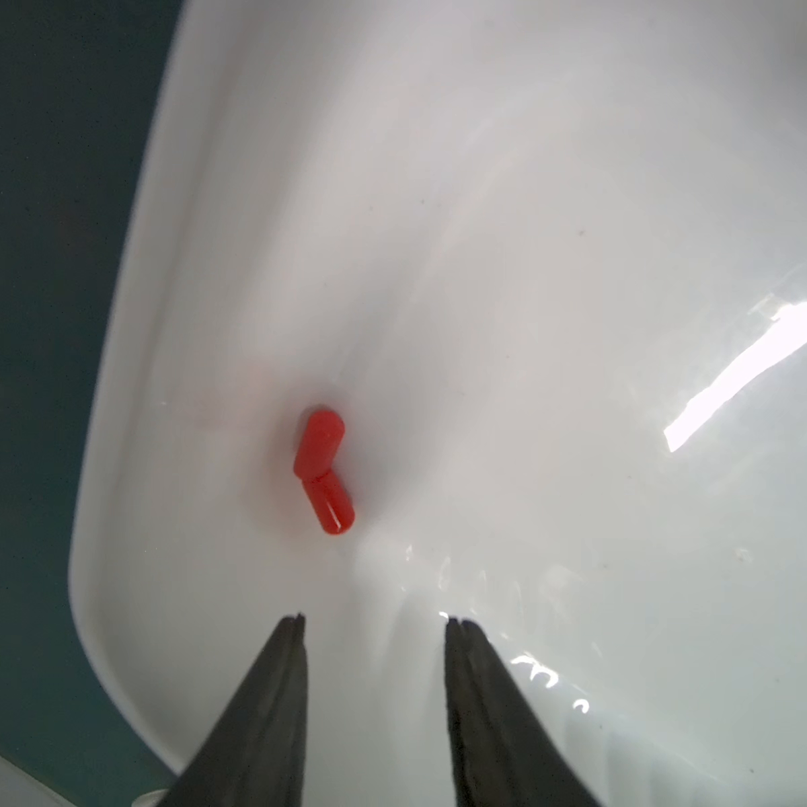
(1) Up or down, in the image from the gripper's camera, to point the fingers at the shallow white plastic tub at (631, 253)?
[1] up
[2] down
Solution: [1]
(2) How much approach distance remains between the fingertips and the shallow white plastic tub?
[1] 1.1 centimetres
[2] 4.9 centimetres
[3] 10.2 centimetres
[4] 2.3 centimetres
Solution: [4]
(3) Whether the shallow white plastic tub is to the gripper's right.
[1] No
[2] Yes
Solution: [2]
